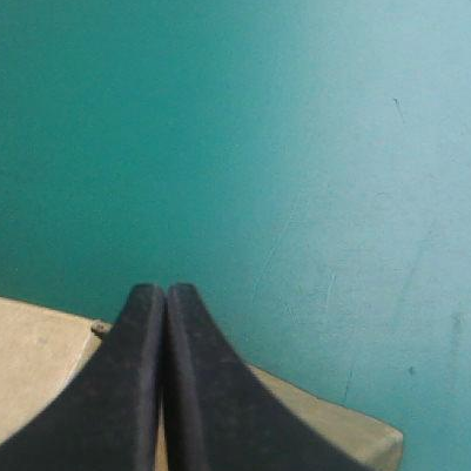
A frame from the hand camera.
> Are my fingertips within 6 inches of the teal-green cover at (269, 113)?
nope
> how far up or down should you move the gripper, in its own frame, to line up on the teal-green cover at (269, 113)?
1.5 inches down
